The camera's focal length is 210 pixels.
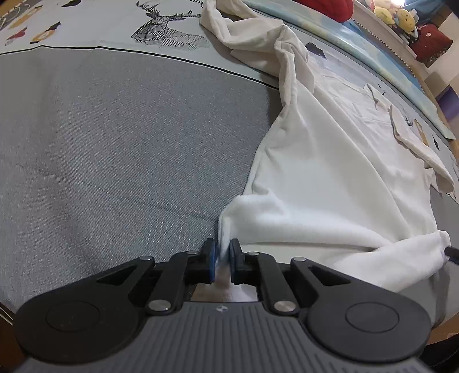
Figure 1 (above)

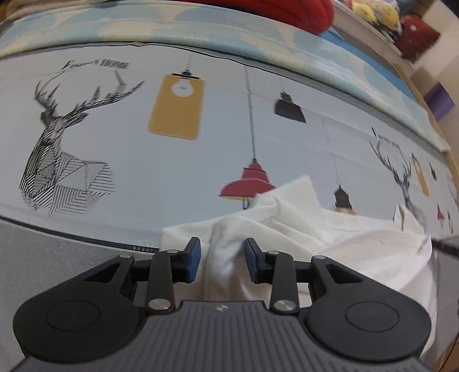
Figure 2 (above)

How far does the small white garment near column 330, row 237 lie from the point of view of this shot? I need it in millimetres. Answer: About 207 mm.
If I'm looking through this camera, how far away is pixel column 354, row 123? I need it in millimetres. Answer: About 358 mm.
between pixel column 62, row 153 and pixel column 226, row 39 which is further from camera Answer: Pixel column 226, row 39.
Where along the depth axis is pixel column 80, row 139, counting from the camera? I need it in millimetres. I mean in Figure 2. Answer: About 197 mm.
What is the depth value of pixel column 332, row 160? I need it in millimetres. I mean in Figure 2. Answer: About 288 mm.
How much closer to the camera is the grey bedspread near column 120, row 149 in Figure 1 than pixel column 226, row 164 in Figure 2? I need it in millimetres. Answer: 64 mm.
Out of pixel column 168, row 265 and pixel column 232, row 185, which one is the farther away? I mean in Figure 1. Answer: Pixel column 232, row 185.
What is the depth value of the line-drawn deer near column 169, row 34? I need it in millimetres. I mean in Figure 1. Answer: About 250 mm.
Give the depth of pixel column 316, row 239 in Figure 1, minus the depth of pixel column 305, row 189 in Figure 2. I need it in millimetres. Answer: -59 mm.
